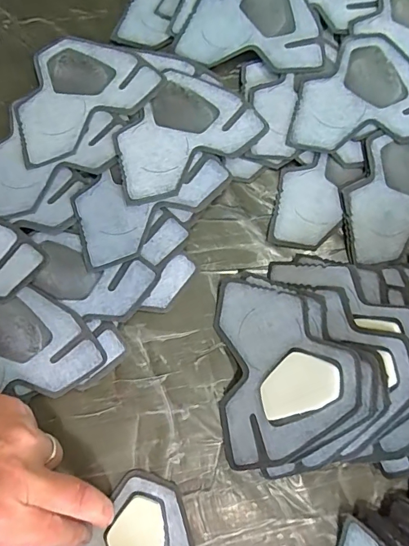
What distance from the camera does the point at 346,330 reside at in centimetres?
26.5

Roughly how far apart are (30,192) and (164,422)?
0.202 m

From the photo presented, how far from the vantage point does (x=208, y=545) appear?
0.269m

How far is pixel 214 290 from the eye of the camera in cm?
30.9

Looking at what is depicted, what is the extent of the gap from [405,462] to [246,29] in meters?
0.363

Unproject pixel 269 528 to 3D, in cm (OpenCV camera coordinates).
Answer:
(4.5, 17.8, 27.6)

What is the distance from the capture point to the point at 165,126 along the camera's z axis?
32.2cm

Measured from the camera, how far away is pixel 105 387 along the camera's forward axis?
0.286 m

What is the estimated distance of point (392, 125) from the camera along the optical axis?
1.082 ft

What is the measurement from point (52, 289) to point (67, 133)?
126 millimetres

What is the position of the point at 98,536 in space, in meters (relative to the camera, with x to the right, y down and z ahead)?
(-0.070, 0.174, 0.262)

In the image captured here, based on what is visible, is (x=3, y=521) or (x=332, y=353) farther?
(x=332, y=353)

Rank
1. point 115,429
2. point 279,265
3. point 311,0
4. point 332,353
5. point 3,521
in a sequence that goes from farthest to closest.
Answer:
point 311,0 → point 279,265 → point 115,429 → point 332,353 → point 3,521

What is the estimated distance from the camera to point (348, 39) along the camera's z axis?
1.128 ft

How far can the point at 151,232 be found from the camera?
303 millimetres

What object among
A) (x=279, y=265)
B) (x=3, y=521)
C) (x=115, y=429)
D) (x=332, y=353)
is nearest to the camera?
(x=3, y=521)

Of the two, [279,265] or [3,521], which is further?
[279,265]

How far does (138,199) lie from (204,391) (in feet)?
0.500

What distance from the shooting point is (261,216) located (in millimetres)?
323

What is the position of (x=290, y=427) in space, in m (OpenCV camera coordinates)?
(0.055, 0.099, 0.255)

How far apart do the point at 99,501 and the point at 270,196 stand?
0.812ft

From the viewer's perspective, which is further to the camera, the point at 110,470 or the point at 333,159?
the point at 333,159
